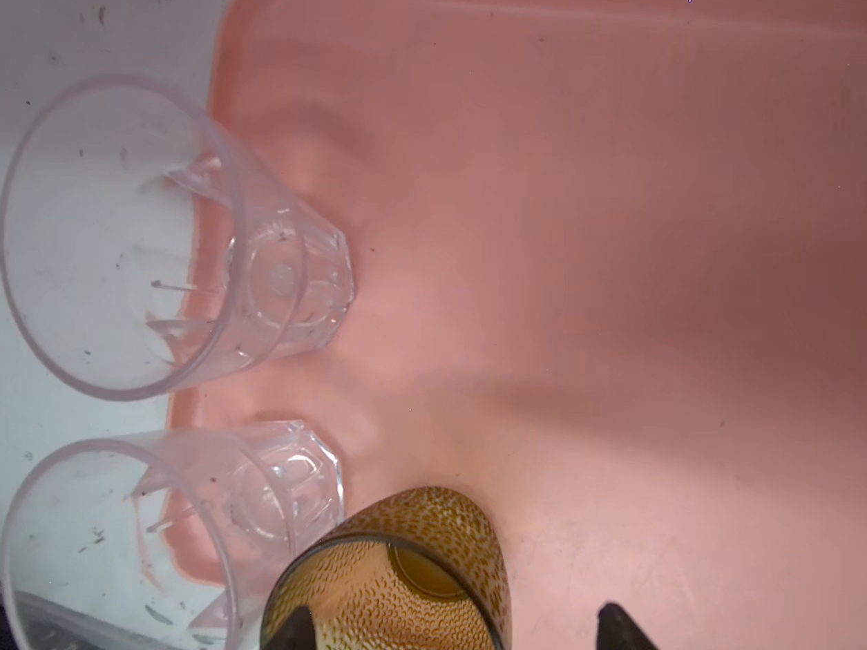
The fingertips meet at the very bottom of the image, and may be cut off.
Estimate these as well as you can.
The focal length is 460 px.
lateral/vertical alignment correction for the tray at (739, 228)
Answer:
Move 10.8 cm right and 5.3 cm up to align with the tray at (739, 228).
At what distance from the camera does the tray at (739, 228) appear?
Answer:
Depth: 17.7 cm.
